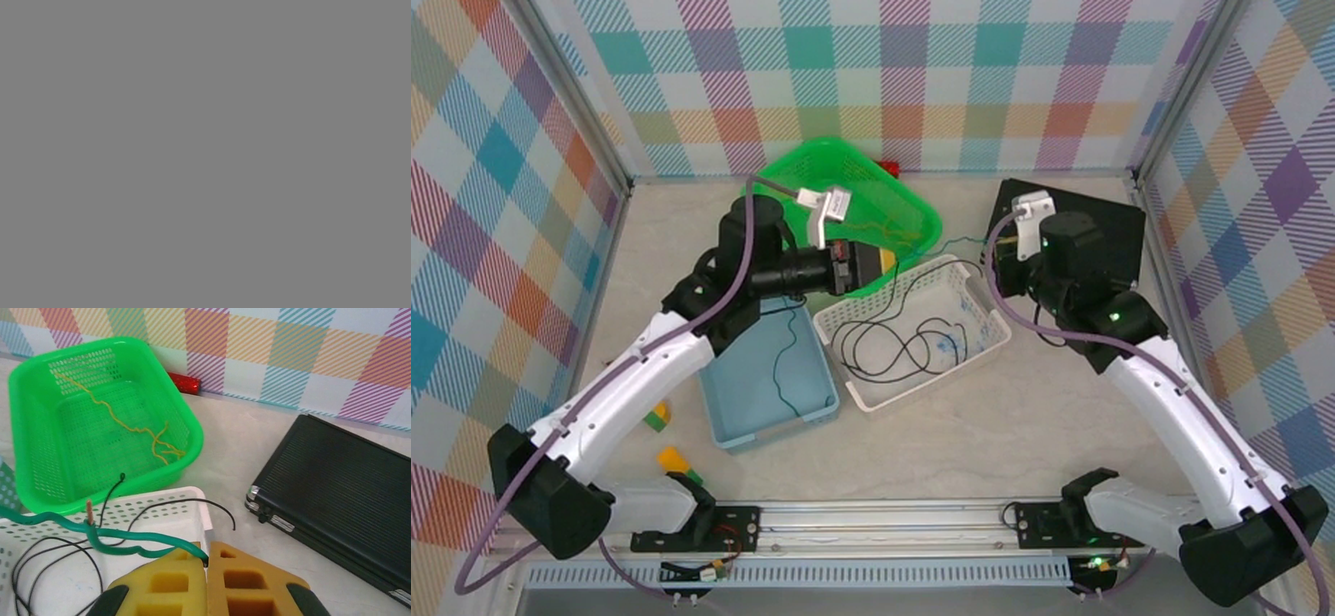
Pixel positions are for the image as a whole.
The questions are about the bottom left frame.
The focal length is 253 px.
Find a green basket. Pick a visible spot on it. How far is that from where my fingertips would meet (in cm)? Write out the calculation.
Where the fingertips would meet: at (206, 558), depth ≈ 9.3 cm
Green basket: at (193, 445), depth ≈ 37.2 cm
Ahead = object depth - fingertip depth = 37.2 - 9.3 = 27.9 cm
Right of the fingertips ≈ -1.5 cm
Down from the fingertips ≈ -6.0 cm
Total distance = √(ahead² + right² + down²) = √(27.9² + (-1.5)² + (-6.0)²) = 28.6 cm
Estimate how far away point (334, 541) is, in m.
0.33
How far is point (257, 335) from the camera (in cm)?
47.5
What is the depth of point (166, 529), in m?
0.39
